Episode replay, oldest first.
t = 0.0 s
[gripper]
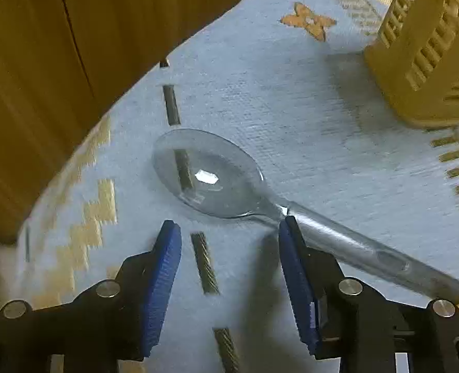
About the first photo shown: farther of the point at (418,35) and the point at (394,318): the point at (418,35)
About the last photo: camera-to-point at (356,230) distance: 139 millimeters
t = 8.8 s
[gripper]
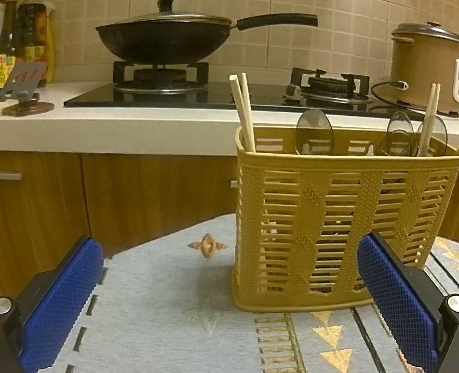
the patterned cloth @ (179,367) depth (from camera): 206 millimeters
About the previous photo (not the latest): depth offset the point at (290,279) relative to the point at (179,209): -36 millimeters
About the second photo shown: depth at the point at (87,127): 405 millimeters
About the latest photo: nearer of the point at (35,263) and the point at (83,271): the point at (83,271)
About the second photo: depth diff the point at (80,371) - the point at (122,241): -311 millimeters
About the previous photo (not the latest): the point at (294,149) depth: 154 millimeters
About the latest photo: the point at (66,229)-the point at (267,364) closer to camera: the point at (267,364)
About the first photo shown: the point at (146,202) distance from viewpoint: 138 millimeters
